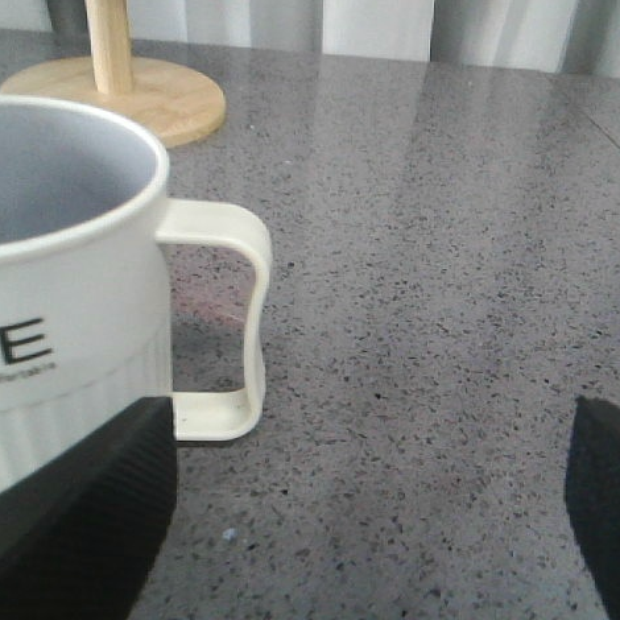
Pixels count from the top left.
> Distance of the wooden mug tree from the lens?
40.7 centimetres
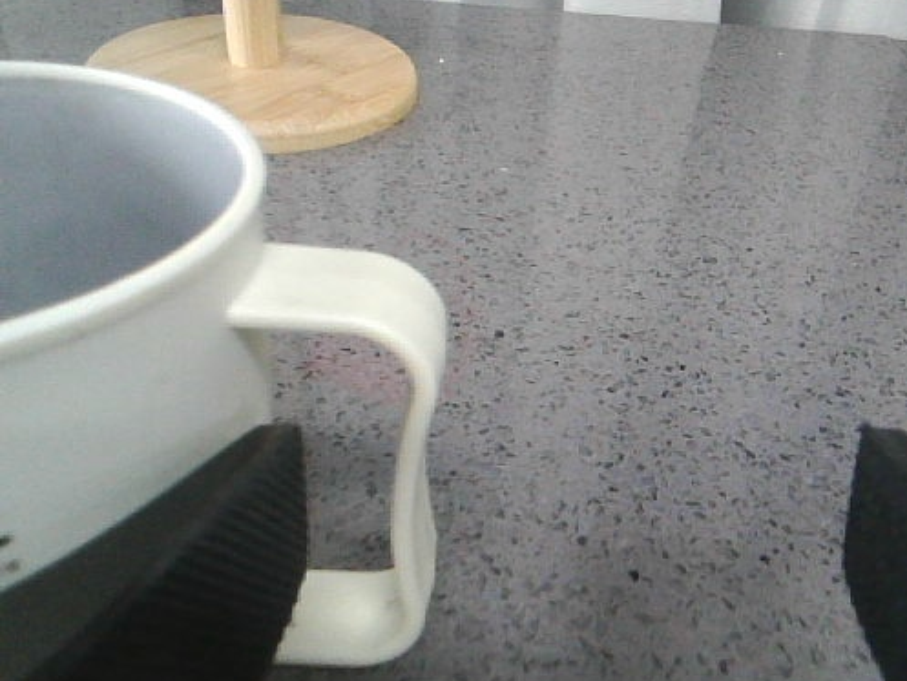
> Distance of the cup at (143, 282) from the lens?
10.1 centimetres
